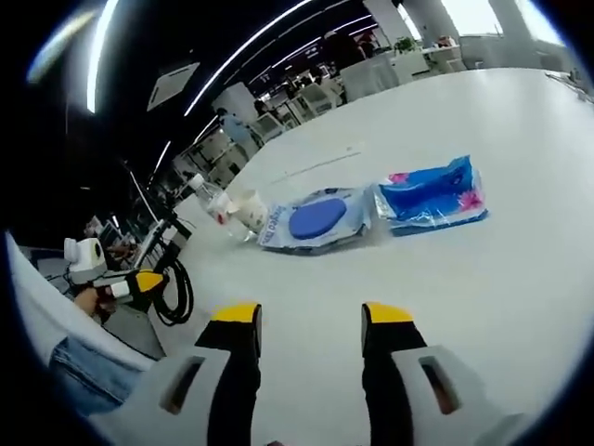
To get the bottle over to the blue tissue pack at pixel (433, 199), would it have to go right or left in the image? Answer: right
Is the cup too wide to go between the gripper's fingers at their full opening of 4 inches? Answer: No
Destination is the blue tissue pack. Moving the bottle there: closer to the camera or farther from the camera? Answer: closer
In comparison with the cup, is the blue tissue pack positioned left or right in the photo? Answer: right
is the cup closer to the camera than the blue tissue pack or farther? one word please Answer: farther
